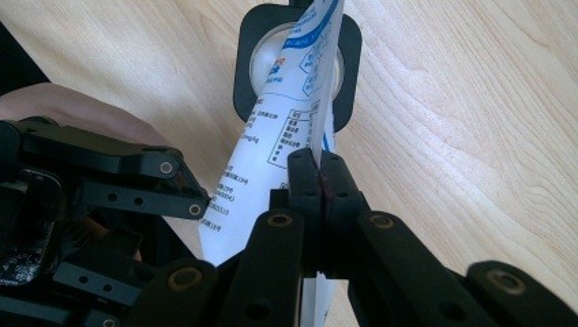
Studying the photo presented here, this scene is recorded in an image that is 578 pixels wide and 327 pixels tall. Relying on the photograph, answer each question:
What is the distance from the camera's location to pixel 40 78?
0.871 ft

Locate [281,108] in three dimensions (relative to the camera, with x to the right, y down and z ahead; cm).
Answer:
(-0.3, -2.4, 12.7)

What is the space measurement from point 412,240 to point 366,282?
14 millimetres

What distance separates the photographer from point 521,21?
253mm

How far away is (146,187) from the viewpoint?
0.415 ft

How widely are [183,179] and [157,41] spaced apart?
0.583 ft

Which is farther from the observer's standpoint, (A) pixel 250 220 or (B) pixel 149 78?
(B) pixel 149 78

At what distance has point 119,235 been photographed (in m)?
0.169

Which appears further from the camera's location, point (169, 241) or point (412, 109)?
point (169, 241)

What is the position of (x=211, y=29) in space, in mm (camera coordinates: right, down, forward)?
(-66, -115, 253)

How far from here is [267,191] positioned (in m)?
0.129

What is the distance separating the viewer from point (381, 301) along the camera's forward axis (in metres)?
0.060

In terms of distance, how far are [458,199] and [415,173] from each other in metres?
0.048

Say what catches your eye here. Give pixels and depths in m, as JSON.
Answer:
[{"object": "white printed plastic pouch", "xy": [286, 146], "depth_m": 0.117}]

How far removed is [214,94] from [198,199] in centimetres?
15.1

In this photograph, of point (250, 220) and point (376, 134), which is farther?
point (376, 134)

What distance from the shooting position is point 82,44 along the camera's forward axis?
25.5cm

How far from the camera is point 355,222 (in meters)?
0.076
